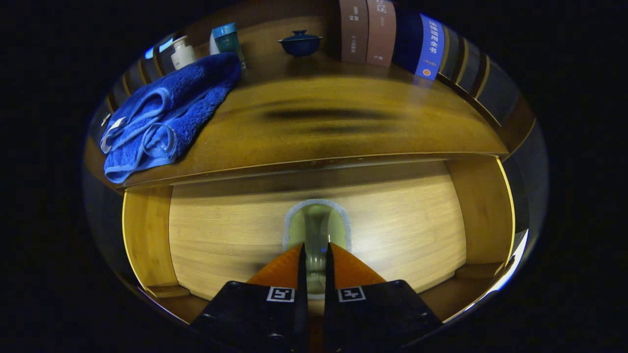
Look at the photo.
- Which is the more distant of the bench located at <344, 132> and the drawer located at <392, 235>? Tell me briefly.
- The drawer, by depth.
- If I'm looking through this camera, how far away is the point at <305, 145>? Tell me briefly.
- It's roughly 3.4in from the lens.
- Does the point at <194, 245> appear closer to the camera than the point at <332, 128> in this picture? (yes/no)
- No.
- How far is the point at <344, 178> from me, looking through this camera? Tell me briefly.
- 8.3in or so.
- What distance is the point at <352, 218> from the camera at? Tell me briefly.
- 7.3in from the camera.
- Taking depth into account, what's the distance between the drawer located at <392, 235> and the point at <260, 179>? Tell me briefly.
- About 7.6in apart.
